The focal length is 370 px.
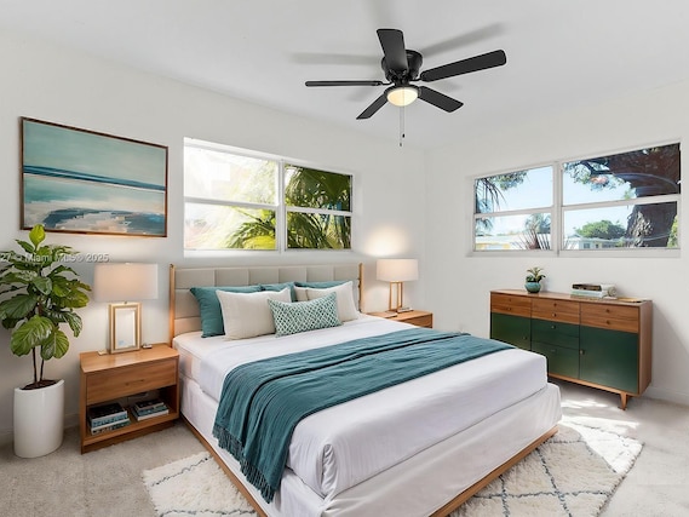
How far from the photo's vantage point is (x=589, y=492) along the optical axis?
1995 millimetres

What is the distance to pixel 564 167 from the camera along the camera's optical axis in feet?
12.9

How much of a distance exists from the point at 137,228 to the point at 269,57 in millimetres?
1665

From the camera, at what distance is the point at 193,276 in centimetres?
319

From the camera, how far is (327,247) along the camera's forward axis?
440 centimetres

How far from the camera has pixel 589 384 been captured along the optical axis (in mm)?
3264

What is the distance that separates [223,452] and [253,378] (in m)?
0.56

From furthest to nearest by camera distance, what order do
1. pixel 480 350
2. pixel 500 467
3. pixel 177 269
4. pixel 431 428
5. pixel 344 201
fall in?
pixel 344 201 → pixel 177 269 → pixel 480 350 → pixel 500 467 → pixel 431 428

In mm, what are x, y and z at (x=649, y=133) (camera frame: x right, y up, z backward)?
(2684, 1096, -3279)

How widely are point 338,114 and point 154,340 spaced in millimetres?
2756

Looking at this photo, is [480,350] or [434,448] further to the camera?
[480,350]

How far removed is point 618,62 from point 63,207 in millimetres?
4184

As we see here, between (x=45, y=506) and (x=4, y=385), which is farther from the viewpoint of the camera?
(x=4, y=385)

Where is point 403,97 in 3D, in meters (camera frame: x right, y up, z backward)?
(0.41, 1.10, -2.57)

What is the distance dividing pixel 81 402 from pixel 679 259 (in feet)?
15.1

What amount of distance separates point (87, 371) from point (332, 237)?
107 inches

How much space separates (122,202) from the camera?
2.90 meters

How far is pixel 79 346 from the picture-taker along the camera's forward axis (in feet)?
8.97

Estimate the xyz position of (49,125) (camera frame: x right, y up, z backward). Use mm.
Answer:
(-2048, 924, -2608)

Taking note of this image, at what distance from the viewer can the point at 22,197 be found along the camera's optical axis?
252 cm

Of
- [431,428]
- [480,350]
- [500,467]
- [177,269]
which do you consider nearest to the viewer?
[431,428]

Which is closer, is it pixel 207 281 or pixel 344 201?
pixel 207 281

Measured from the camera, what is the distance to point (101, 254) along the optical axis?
9.23 feet
